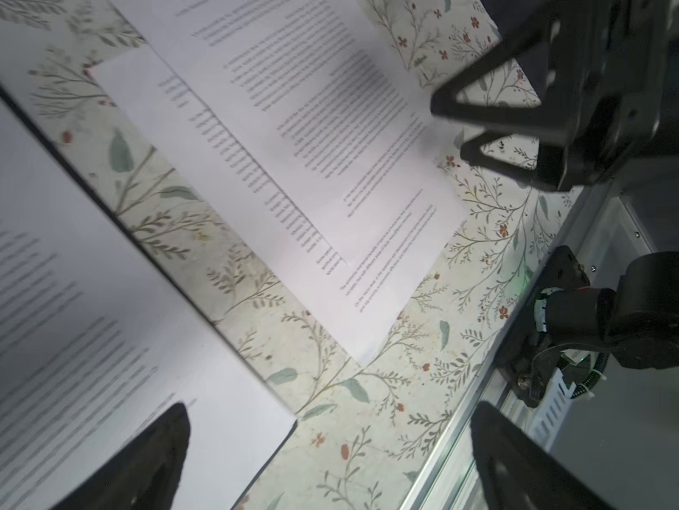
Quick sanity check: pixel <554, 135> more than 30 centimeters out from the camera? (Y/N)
N
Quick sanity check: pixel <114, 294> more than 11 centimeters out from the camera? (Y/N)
Y
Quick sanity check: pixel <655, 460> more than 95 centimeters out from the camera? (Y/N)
N
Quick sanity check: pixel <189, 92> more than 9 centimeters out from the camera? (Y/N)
Y
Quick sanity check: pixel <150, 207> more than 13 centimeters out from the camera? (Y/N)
Y
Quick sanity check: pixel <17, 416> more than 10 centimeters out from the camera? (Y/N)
Y
